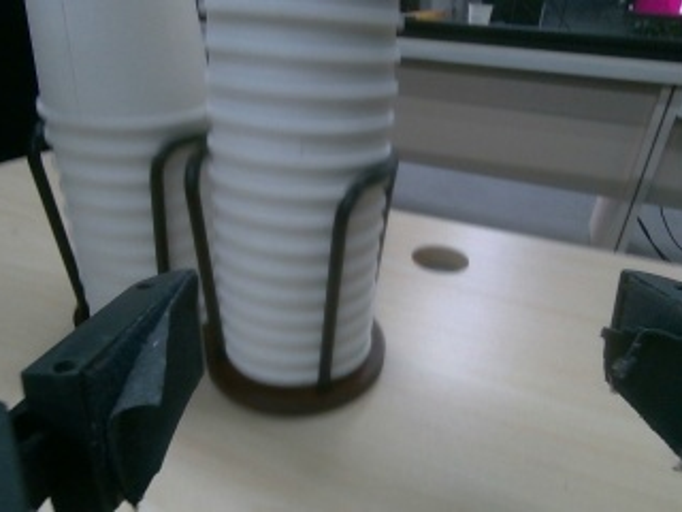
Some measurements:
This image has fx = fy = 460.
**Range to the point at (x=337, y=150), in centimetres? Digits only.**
19.0

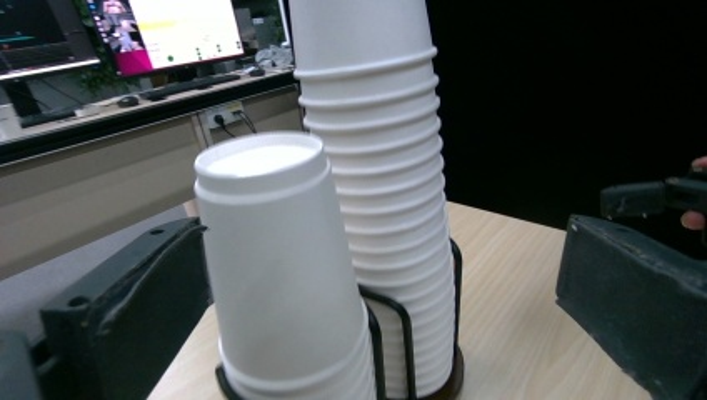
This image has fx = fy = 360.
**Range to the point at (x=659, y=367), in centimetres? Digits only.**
6.5

